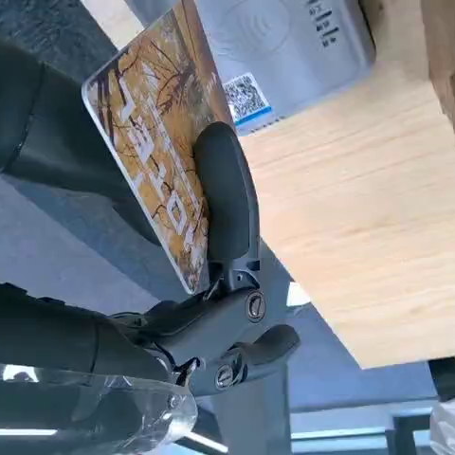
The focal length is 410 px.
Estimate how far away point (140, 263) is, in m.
1.82
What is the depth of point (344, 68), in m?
0.19
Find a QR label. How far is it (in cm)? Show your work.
Location: (249, 104)
Endpoints: (236, 78), (254, 118)
Apparent size = sqrt((254 - 236)^2 + (118 - 78)^2) = 44 px
Actual size: about 2.3 cm
Distance from the camera = focal length * actual size / apparent size = 410 * 2.3 / 44 = 21.4 cm
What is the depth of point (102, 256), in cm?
177.1
